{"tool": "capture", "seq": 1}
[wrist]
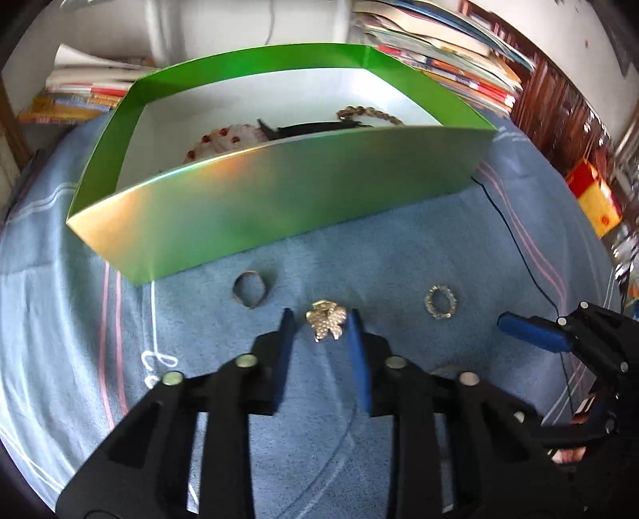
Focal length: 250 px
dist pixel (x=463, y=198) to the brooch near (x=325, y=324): 172 mm
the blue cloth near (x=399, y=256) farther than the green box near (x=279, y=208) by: 32 mm
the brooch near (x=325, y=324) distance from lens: 128 mm
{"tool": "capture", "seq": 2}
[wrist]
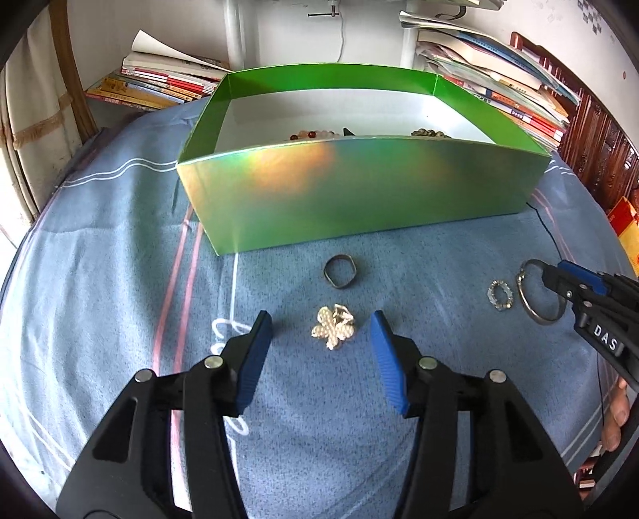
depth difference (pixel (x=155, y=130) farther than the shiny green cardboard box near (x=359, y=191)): 157 mm
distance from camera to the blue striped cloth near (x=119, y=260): 151 mm
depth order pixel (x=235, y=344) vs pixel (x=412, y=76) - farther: pixel (x=412, y=76)
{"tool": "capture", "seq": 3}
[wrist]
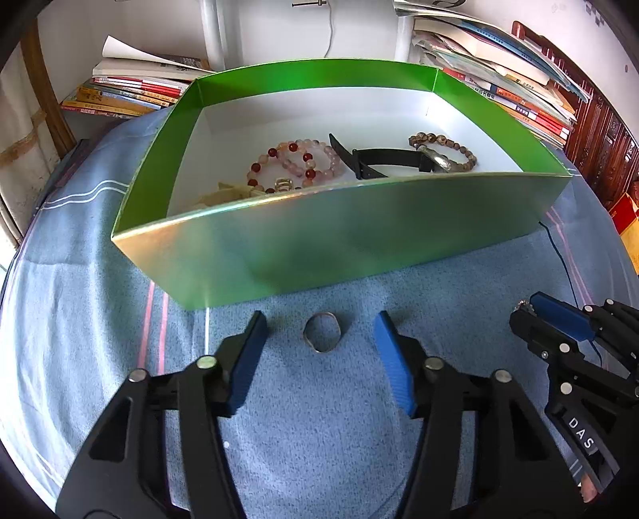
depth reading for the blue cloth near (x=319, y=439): 95 mm
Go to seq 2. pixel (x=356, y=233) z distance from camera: 164 mm
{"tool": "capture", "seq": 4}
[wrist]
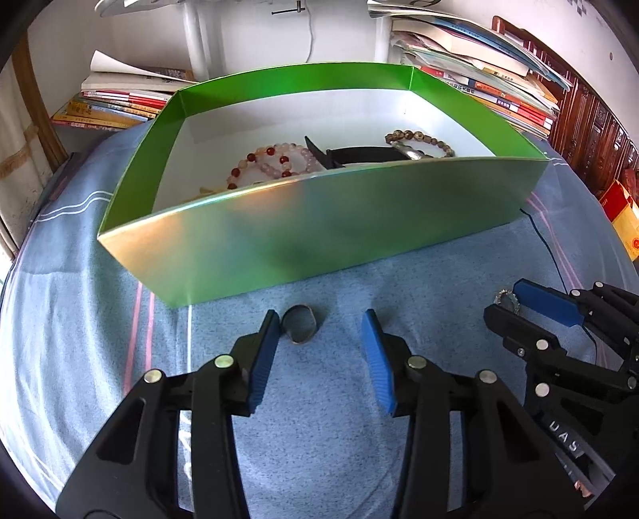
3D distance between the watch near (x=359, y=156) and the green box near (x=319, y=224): 116 mm
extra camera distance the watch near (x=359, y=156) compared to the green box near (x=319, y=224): 87 mm
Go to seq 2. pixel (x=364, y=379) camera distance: 113 mm
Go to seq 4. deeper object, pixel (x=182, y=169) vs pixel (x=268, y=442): pixel (x=182, y=169)
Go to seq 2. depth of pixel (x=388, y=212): 152 mm
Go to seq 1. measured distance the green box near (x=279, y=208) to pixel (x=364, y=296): 70 mm
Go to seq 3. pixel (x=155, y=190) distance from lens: 107 mm
